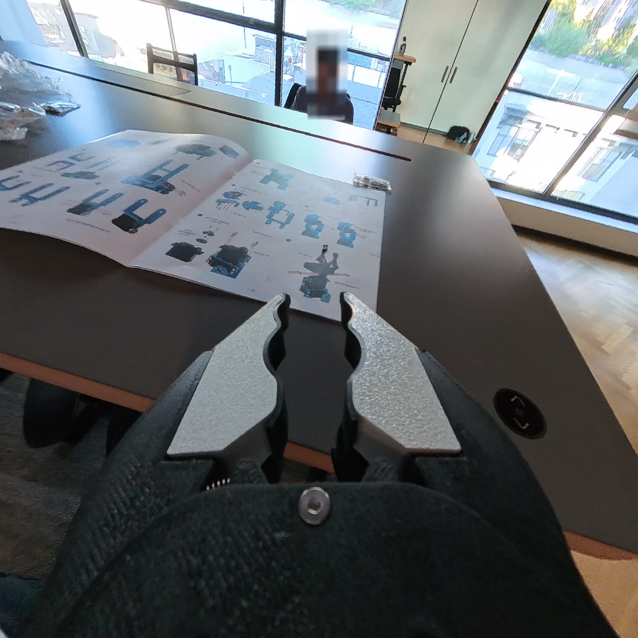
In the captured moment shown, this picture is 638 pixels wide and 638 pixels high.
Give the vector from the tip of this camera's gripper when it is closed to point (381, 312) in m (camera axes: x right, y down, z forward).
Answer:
(0.056, 0.008, 0.079)

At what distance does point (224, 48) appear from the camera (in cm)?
292.3

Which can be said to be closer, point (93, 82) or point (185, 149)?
point (185, 149)

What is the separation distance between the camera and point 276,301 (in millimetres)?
125

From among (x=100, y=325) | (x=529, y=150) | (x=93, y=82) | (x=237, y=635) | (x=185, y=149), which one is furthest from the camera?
(x=529, y=150)

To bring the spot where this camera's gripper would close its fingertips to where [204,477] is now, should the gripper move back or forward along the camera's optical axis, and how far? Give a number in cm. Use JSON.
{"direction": "back", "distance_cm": 9.5}

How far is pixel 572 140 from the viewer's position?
2.836 meters

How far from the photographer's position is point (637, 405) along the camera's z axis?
1.669 meters

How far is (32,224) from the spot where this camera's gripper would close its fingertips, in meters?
0.257

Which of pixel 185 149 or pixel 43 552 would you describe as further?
pixel 43 552

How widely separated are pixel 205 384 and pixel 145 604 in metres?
0.048

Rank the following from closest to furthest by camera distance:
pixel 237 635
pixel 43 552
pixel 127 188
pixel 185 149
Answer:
1. pixel 237 635
2. pixel 127 188
3. pixel 185 149
4. pixel 43 552

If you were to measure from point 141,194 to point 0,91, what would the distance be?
1.506 feet

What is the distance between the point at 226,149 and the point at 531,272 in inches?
17.02

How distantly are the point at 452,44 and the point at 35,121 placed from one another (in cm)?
443.5

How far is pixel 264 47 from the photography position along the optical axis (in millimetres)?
2840

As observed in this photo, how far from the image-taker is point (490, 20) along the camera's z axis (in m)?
2.908

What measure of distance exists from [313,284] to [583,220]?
164.95 inches

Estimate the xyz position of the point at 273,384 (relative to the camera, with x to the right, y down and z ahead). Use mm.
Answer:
(-14, 20, 81)

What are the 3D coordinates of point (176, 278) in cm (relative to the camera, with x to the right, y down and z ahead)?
(-11.8, -3.4, 22.1)

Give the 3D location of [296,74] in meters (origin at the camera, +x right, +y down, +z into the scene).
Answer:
(-0.243, -2.693, 2.945)

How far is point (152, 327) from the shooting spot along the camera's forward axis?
186 millimetres

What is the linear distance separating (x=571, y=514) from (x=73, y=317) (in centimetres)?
32.7

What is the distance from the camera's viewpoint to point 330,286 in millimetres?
243

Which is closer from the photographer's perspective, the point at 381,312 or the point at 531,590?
the point at 531,590

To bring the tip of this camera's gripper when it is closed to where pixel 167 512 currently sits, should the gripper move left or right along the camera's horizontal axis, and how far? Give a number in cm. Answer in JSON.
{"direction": "left", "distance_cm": 2.7}

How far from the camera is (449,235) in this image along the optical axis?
34.9 centimetres
